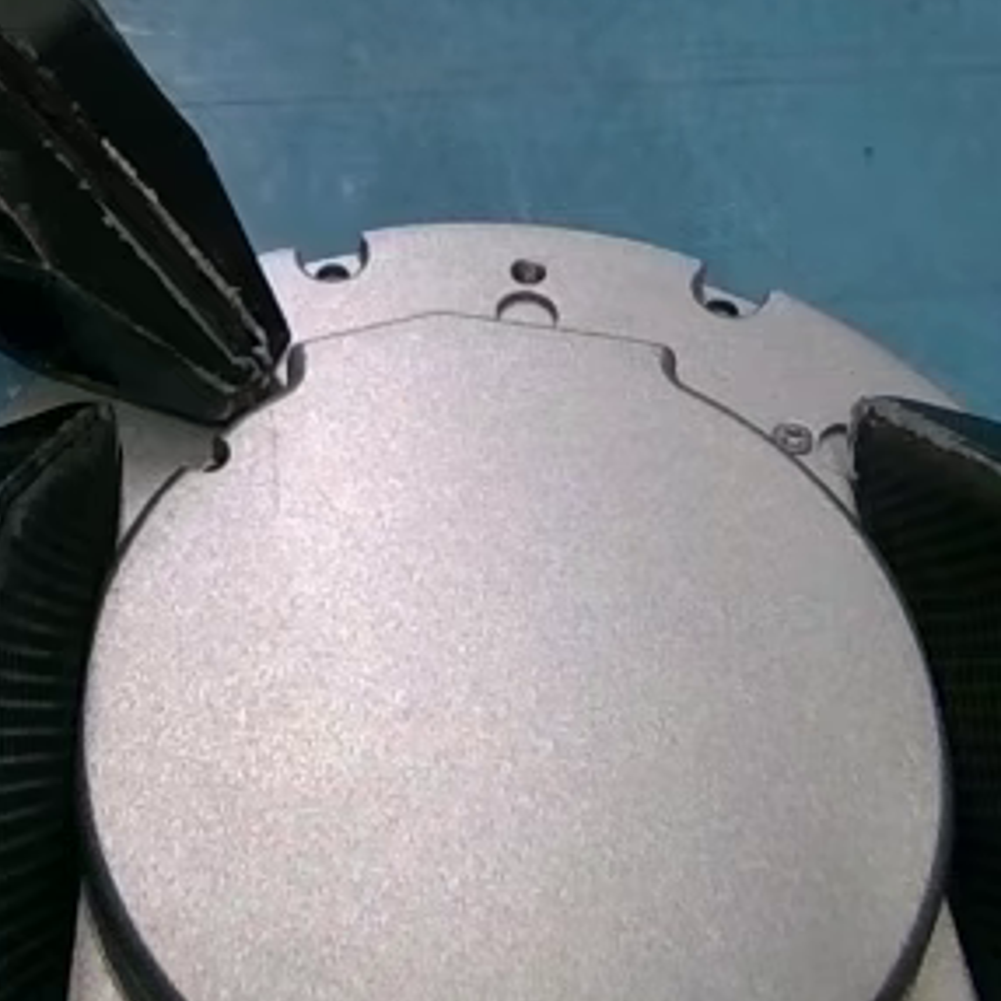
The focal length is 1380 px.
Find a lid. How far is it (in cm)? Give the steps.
Location: (502, 701)
Opposite edges: (84, 721), (931, 708)
Size in the image = sqrt((931 - 84)^2 + (721 - 708)^2) = 847 px
True size: about 5.0 cm
Depth = focal length * true size / size in the image = 1380 * 5.0 / 847 = 8.1 cm
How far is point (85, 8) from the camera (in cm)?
10.3
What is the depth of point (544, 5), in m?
0.20
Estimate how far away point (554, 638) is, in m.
0.09
